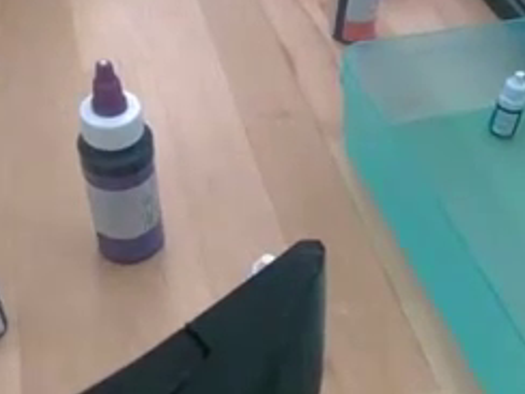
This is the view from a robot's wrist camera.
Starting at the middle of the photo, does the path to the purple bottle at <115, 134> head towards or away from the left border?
Towards

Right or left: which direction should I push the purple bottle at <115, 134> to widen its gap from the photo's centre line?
Left

